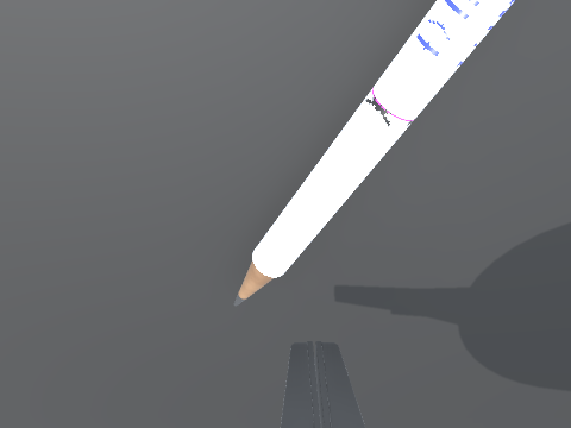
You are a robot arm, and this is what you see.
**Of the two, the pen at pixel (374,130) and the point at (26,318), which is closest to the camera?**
pen at pixel (374,130)

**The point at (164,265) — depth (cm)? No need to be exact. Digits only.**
13

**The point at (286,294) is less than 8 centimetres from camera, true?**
No

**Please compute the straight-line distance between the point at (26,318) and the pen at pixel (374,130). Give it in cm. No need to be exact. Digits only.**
13

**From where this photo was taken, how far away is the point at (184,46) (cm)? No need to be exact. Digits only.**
9

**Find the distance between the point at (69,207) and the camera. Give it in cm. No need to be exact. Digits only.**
12

